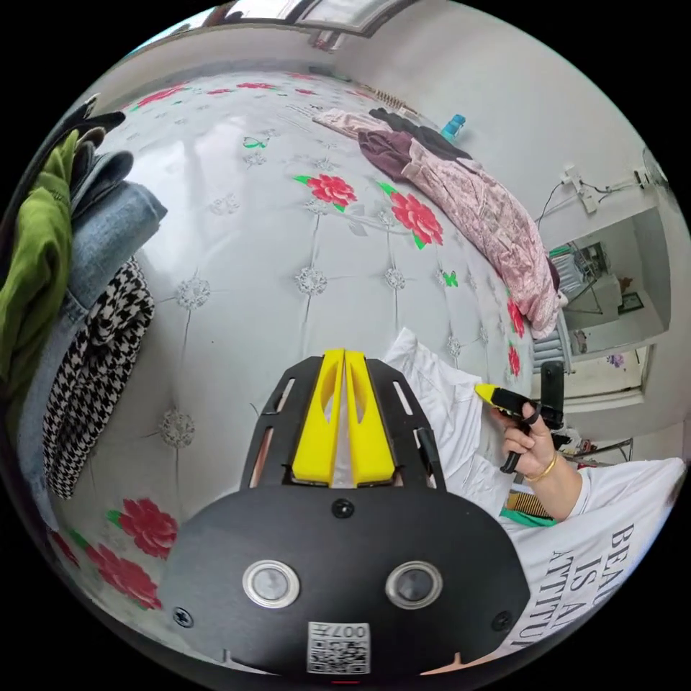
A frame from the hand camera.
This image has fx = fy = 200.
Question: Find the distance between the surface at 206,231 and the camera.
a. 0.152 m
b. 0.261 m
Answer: a.

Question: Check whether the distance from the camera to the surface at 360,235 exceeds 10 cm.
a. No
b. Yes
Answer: b.

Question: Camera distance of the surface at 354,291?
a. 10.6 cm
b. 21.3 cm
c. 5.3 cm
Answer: b.

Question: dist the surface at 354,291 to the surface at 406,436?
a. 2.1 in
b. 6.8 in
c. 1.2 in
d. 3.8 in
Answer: b.

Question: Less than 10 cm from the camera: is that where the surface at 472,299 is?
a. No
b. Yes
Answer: a.

